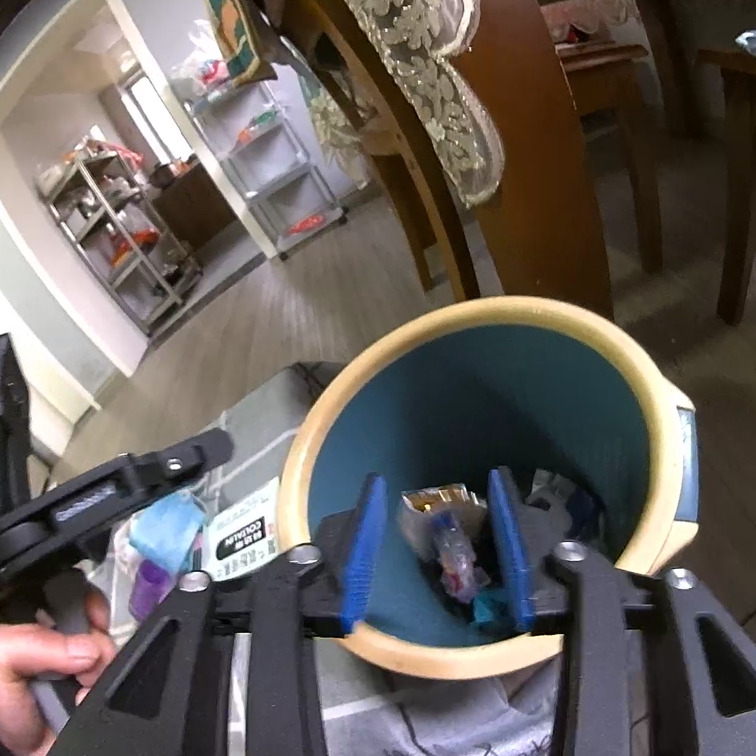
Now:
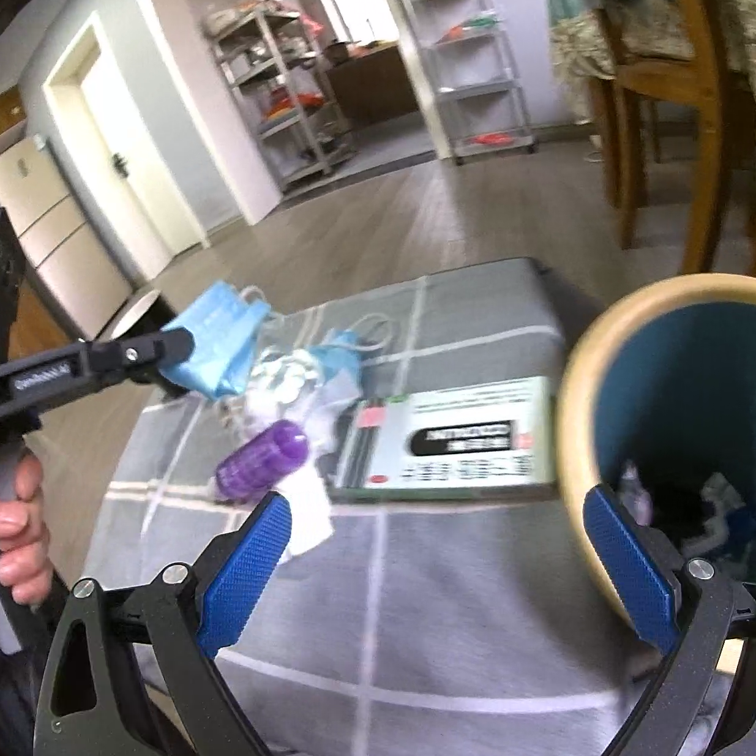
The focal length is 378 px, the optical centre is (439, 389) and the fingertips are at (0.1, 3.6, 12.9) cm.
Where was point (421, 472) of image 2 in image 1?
[224, 570]
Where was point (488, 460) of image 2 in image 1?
[255, 549]
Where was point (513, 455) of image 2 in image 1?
[266, 541]
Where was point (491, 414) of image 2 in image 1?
[253, 516]
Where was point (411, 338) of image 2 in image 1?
[220, 468]
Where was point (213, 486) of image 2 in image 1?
[133, 619]
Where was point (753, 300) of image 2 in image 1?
[447, 330]
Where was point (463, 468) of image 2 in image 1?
[243, 559]
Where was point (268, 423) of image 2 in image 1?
[139, 565]
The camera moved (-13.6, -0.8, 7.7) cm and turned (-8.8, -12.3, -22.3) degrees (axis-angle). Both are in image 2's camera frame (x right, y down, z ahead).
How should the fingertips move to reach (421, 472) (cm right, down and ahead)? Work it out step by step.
Match in image 1: (224, 570)
Lens distortion: too large to triangulate
Estimated depth ≈ 20.6 cm
Right of the camera = (x − centre x) × depth / focal length = (421 − 439) × 20.6 / 378 = -1.0 cm
Down from the camera = (y − centre y) × depth / focal length = (472 − 389) × 20.6 / 378 = 4.5 cm
From the fingertips = (right, down, depth) − fingertips = (-1.0, 4.5, 20.6) − (0.1, 3.6, 12.9) = (-1.1, 0.9, 7.7) cm
Between the fingers? no
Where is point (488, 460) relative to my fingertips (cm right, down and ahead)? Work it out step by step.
Match in image 1: (255, 549)
Lens distortion: too large to triangulate
Estimated depth ≈ 19.8 cm
Right of the camera = (x − centre x) × depth / focal length = (488 − 439) × 19.8 / 378 = 2.6 cm
Down from the camera = (y − centre y) × depth / focal length = (460 − 389) × 19.8 / 378 = 3.7 cm
From the fingertips = (right, down, depth) − fingertips = (2.6, 3.7, 19.8) − (0.1, 3.6, 12.9) = (2.5, 0.1, 6.9) cm
Between the fingers? no
